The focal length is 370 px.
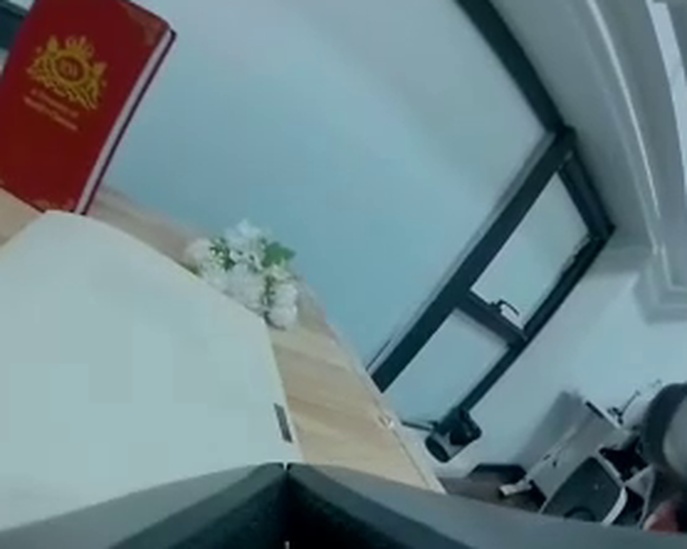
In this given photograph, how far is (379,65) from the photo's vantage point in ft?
3.646

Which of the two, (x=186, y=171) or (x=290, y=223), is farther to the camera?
(x=290, y=223)

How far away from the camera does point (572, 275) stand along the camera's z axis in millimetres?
2169

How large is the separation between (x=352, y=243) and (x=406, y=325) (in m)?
0.567

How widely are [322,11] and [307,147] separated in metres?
0.408

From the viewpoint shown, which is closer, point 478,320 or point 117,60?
point 117,60

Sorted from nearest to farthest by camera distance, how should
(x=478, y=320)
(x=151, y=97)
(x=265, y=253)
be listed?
(x=265, y=253) → (x=151, y=97) → (x=478, y=320)

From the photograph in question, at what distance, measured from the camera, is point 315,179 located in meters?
1.209

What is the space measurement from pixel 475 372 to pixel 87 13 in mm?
2388

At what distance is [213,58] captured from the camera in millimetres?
894

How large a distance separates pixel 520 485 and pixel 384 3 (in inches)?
118.47

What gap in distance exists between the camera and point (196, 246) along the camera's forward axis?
0.477 m

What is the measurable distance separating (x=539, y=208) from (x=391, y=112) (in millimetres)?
1024

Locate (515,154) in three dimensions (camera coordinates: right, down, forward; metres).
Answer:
(0.749, -0.515, 1.553)

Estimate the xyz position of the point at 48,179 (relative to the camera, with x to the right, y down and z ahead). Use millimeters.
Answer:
(-348, -119, 357)

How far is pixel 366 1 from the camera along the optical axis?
994mm

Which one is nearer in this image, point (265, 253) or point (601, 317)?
point (265, 253)

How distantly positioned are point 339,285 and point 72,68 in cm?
121.9

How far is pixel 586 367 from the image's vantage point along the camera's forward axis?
2.275m

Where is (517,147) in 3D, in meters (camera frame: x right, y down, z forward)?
(0.757, -0.544, 1.539)

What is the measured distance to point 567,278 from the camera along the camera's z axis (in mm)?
2183

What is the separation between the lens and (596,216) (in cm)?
195.9

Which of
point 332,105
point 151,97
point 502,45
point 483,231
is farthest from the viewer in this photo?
point 483,231
